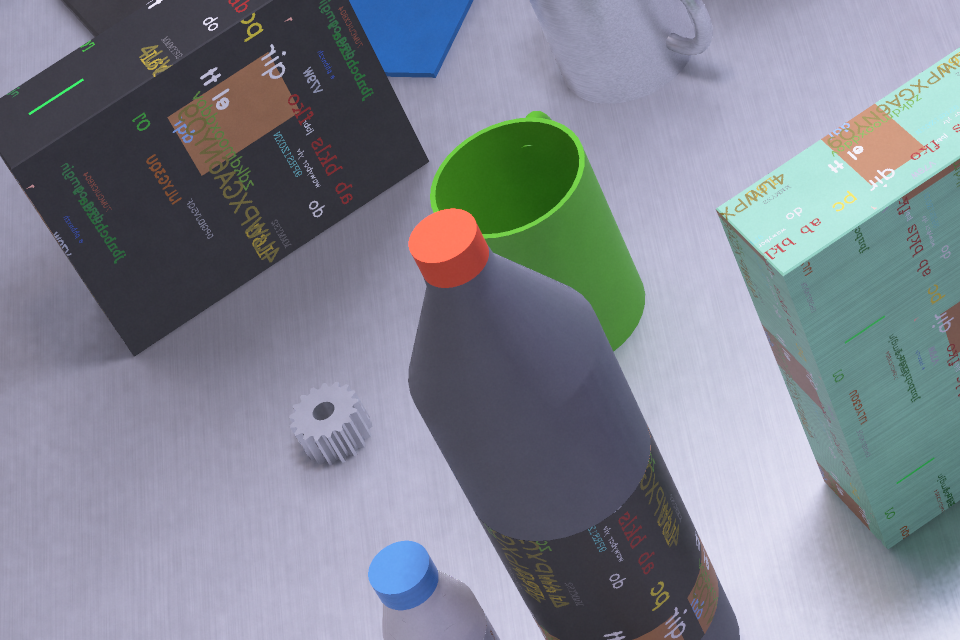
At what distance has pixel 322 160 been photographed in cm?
159.6

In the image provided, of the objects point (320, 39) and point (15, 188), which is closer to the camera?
point (320, 39)

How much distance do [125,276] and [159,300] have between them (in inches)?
1.21

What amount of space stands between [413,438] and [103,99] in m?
0.25

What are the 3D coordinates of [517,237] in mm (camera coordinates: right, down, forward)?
(19, -43, 1410)

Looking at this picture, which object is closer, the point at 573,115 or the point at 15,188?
the point at 573,115

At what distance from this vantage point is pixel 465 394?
1153 millimetres

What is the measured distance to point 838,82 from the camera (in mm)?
1564

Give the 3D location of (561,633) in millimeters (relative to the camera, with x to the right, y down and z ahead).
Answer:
(38, 146, 1273)

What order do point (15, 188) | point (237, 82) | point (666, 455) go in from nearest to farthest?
point (666, 455) → point (237, 82) → point (15, 188)

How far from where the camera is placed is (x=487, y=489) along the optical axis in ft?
3.91

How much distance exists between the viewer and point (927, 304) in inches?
49.19

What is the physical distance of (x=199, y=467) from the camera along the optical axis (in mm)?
1534

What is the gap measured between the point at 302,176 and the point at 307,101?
51 millimetres

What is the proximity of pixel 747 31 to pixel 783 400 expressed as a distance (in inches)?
11.36

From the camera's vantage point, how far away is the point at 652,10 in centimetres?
157.6

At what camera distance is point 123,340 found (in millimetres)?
1599
